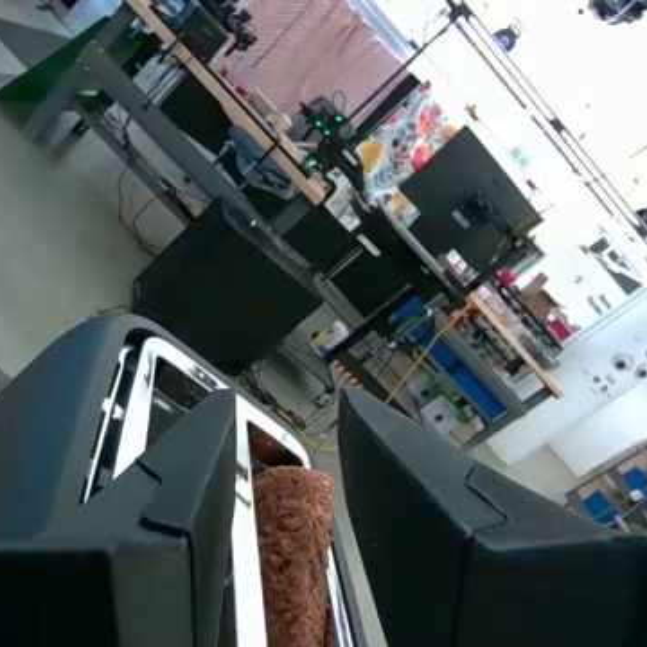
Distance between end-effector fingertips and the toast slice at (284,558)? 10.3 cm
